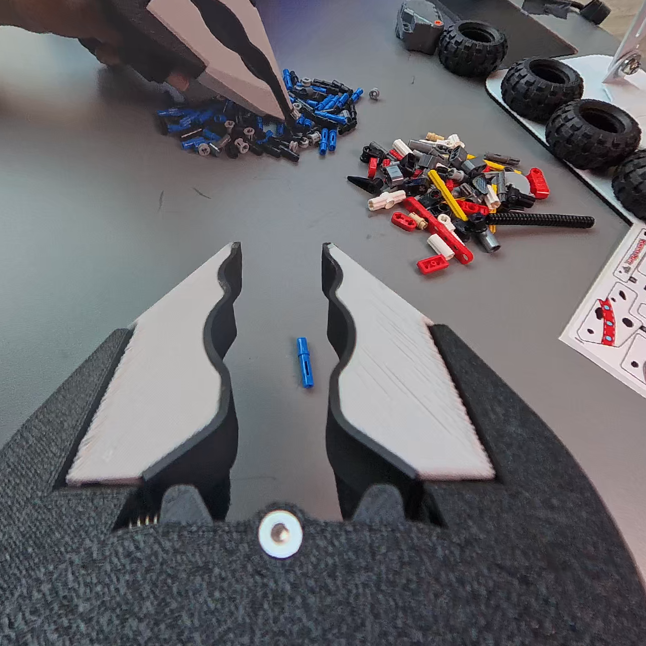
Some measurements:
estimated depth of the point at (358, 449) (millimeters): 73
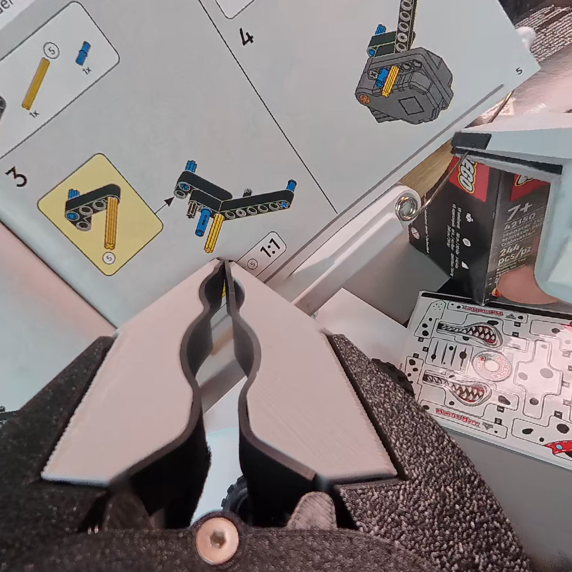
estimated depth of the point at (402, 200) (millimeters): 166
